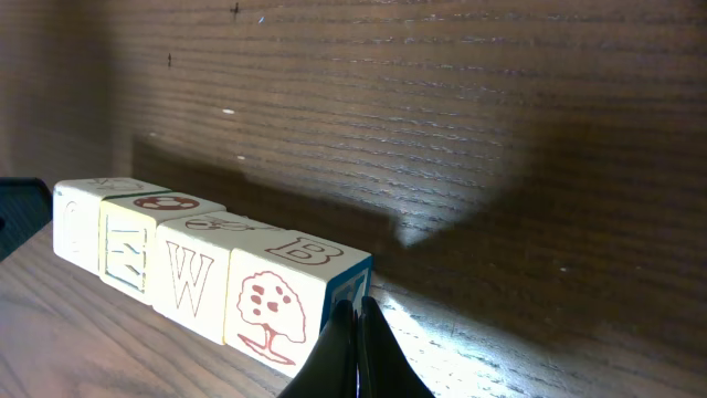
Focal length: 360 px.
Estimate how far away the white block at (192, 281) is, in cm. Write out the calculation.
Actual size ≈ 3.7 cm
Edge pixels: (172, 320), (227, 214)
Size in pixels = sqrt((227 - 172)^2 + (320 - 214)^2) = 119 px
Distance from the camera = focal length * actual size / size in pixels = 360 * 3.7 / 119 = 11.2 cm
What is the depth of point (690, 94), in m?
0.075
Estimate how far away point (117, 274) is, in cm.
12.1
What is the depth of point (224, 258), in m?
0.098
